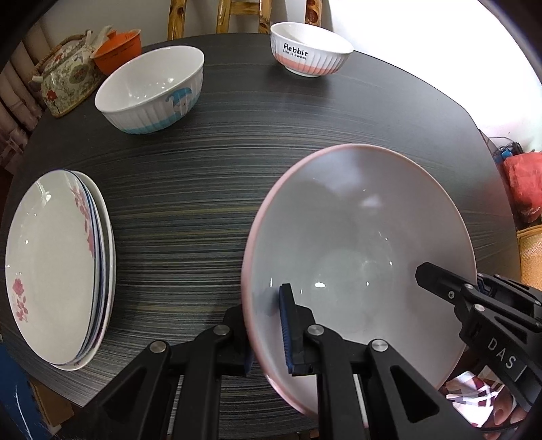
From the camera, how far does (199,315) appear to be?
0.14 meters

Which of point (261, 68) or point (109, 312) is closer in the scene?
point (109, 312)

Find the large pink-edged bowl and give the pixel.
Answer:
(356,244)

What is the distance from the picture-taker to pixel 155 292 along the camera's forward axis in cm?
13.6

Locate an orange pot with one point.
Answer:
(118, 48)

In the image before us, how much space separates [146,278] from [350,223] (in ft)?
0.51

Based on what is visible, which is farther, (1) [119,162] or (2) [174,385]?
(1) [119,162]

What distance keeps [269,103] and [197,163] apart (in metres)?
0.11

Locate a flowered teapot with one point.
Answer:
(66, 81)

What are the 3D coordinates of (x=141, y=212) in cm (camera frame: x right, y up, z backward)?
(-10.5, 1.8, -14.9)

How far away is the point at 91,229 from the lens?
10.1cm

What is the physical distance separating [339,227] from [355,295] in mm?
50

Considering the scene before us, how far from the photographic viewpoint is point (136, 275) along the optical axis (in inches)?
5.37

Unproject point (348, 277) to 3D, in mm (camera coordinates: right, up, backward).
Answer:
(56, -30, -135)

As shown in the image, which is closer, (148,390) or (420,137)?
(148,390)

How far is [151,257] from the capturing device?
142mm

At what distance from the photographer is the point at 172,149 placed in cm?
16.7

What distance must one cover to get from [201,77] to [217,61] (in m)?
0.12

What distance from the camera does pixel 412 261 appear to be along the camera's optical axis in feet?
0.42

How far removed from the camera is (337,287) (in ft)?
0.44
